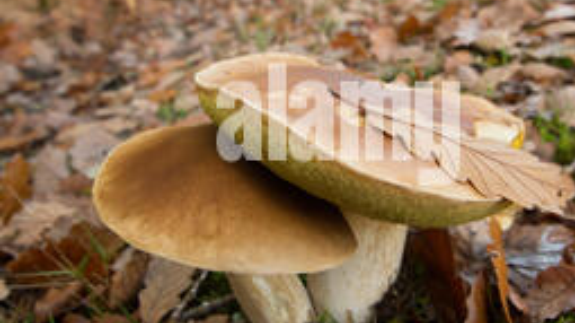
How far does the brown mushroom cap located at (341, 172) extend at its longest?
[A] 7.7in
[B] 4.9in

[B]

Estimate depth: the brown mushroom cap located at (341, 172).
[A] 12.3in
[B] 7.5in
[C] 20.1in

[B]

